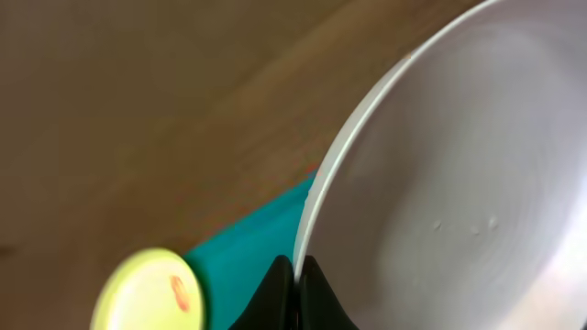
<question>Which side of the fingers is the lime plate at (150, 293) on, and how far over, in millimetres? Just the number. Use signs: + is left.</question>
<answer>210</answer>
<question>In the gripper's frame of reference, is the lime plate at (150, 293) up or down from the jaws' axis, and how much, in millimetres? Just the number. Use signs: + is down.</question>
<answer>286</answer>
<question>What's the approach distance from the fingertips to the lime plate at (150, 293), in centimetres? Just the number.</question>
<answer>23.4</answer>
